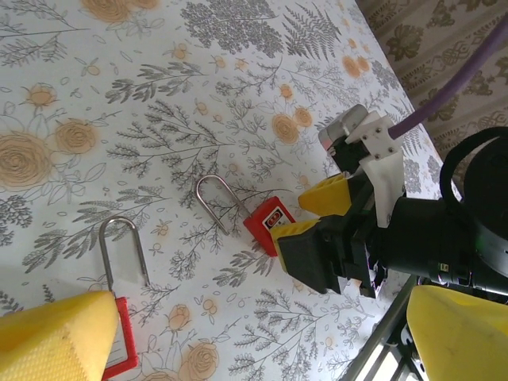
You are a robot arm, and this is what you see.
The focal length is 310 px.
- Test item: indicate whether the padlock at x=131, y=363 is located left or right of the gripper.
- left
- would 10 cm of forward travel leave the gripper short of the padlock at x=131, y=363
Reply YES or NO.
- NO
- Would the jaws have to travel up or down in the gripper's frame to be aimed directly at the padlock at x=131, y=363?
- down
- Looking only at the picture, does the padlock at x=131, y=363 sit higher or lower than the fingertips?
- lower
